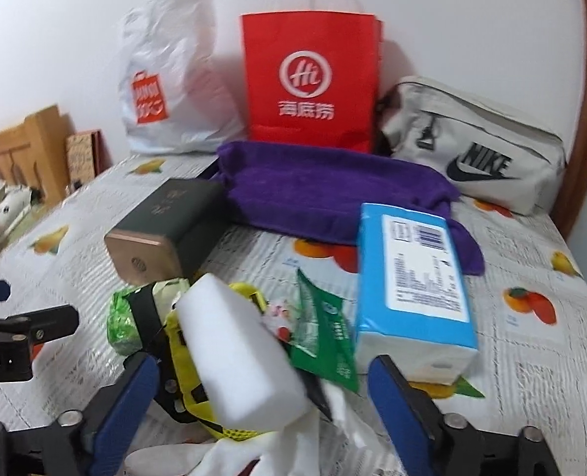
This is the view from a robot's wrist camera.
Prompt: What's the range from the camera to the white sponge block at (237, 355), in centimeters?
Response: 12.4

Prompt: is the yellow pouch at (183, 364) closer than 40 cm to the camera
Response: Yes

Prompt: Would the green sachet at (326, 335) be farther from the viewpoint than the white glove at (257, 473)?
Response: Yes

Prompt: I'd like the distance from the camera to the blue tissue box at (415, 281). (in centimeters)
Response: 20.9

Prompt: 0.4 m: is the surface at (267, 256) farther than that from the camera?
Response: No

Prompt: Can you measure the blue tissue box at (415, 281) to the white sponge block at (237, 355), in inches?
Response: 5.7

